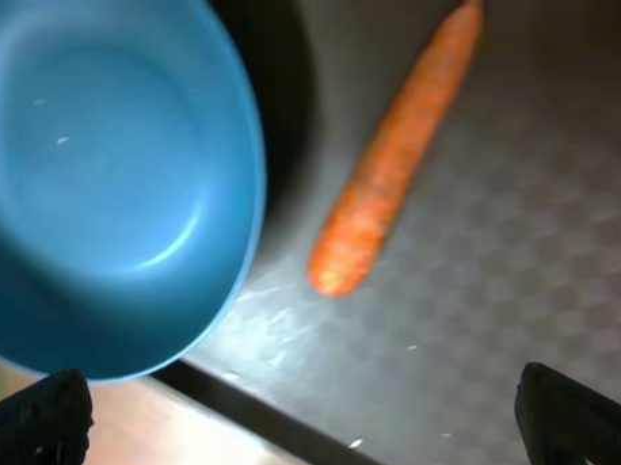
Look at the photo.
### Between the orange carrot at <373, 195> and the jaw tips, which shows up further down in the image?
the jaw tips

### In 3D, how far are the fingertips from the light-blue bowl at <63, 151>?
8.0 inches

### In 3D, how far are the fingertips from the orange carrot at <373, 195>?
4.4 inches

